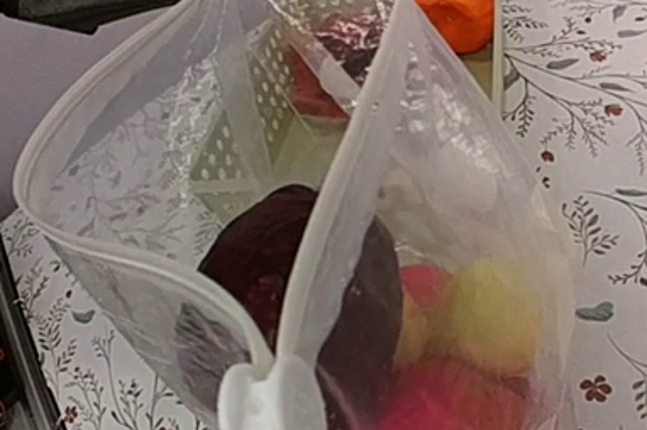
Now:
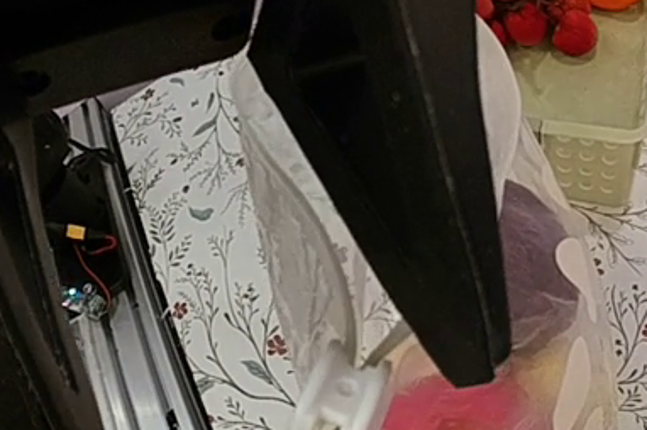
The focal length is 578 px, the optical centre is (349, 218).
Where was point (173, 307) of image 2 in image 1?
[64, 412]
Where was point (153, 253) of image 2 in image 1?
[42, 361]
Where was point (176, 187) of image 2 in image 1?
[60, 292]
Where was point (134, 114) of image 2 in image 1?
[19, 226]
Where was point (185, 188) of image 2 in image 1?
[68, 293]
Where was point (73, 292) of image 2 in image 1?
out of view
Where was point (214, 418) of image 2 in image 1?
out of view
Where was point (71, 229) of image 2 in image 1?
out of view
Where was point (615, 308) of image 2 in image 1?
hidden
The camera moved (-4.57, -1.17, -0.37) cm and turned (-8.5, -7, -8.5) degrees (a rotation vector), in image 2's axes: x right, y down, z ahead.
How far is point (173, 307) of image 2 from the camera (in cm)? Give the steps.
In image 1: (64, 412)
Lens distortion: too large to triangulate
Estimated depth ≈ 43.0 cm
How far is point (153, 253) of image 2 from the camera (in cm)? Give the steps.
In image 1: (42, 361)
Lens distortion: too large to triangulate
Estimated depth ≈ 47.0 cm
